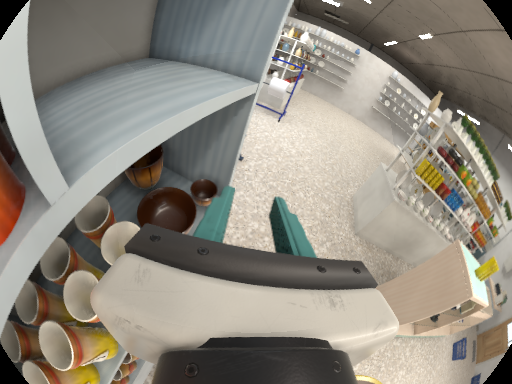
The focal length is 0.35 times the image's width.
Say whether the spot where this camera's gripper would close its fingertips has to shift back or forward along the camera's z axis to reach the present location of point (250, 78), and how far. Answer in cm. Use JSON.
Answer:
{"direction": "forward", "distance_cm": 13.9}

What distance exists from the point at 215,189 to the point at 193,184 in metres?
0.071

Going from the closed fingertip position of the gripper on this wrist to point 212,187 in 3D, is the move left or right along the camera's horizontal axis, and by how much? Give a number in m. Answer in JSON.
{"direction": "left", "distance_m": 0.135}

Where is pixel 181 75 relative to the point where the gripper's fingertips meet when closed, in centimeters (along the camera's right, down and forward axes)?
(-13.0, -22.0, 7.0)

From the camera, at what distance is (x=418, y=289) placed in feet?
2.571

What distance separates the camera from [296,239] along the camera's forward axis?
0.359ft

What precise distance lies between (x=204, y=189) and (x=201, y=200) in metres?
0.075

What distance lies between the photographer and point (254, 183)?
6.257ft

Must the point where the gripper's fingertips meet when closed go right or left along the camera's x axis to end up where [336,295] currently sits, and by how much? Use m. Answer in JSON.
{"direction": "right", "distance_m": 0.034}

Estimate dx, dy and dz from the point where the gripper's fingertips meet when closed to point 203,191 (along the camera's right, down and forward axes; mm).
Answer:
(-170, -12, 390)

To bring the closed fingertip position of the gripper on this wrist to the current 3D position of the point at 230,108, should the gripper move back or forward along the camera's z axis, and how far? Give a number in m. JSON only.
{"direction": "forward", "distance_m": 0.200}

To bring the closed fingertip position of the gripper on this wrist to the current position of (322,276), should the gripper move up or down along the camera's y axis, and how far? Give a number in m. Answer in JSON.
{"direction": "down", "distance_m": 0.024}

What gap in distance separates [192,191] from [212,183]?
0.233 ft

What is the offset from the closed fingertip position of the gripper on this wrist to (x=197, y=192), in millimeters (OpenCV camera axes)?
(-187, -9, 377)

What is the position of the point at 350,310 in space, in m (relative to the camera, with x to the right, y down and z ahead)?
(0.033, 0.042, 0.047)

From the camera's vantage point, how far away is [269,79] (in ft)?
10.981

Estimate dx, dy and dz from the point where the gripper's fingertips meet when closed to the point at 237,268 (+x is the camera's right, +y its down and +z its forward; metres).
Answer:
(-0.003, 0.017, -0.124)

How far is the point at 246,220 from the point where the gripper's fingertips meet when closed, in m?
1.406

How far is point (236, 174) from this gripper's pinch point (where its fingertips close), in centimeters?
175.7

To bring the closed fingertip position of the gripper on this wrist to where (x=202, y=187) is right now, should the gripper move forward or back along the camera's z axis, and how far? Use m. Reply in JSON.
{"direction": "forward", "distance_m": 0.381}
